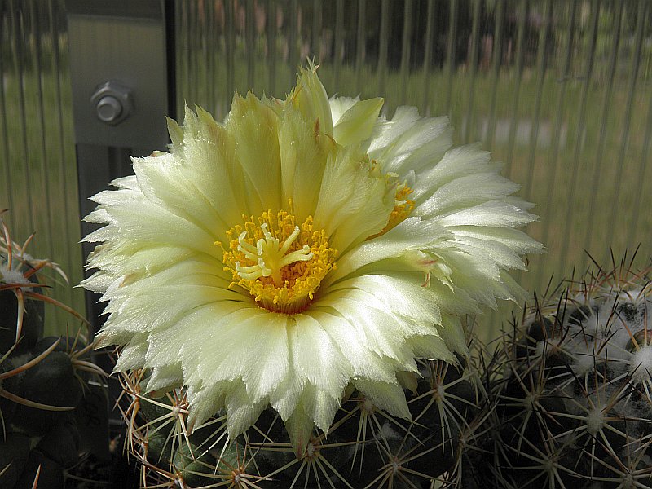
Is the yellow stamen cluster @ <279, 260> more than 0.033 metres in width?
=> no
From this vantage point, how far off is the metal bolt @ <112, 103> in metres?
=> 0.310 metres
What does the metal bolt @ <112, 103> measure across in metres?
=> 0.011 metres
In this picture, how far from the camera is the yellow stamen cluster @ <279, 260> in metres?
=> 0.227 metres
